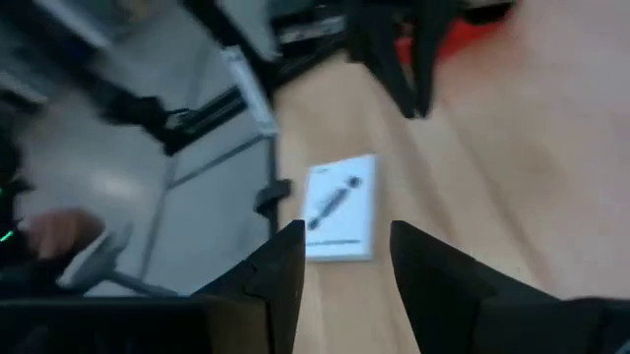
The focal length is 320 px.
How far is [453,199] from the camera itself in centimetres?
29.0

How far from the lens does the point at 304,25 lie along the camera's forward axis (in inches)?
8.75

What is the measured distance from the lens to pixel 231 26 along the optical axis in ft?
1.575

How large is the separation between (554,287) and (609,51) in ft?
0.732

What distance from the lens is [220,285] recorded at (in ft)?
0.204

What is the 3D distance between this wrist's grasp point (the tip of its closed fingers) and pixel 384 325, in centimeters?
19.2

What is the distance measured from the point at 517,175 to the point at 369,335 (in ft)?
0.609

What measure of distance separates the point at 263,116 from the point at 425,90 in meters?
0.341

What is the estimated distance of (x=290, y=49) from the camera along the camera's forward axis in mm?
249

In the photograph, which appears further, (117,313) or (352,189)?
(352,189)

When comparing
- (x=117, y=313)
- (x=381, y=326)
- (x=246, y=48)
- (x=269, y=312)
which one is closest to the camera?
(x=117, y=313)

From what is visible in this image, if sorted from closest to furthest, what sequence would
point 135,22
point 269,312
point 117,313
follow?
point 117,313, point 269,312, point 135,22

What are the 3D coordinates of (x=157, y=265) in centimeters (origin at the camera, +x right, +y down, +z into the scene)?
(-77.8, 42.1, 153.1)

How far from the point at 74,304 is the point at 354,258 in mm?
283

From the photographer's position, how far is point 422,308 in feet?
0.261

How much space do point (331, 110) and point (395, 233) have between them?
1.215ft

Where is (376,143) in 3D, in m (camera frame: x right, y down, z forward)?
(0.069, -0.043, 0.374)

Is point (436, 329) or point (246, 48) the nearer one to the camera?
point (436, 329)

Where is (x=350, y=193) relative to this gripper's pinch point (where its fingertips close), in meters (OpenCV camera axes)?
(0.025, -0.004, 0.226)

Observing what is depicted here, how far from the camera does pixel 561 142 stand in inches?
10.43

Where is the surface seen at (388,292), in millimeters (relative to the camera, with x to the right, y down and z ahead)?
(62, 99, 277)

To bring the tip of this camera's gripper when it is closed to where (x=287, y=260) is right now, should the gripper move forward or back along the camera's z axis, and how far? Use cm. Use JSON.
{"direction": "back", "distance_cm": 3.5}

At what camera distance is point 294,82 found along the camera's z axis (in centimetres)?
54.9

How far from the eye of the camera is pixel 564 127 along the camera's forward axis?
270mm

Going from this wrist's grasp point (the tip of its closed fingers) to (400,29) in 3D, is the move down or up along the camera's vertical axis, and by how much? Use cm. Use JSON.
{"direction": "up", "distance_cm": 12.0}

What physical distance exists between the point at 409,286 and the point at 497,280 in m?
0.027

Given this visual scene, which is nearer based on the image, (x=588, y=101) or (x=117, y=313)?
(x=117, y=313)
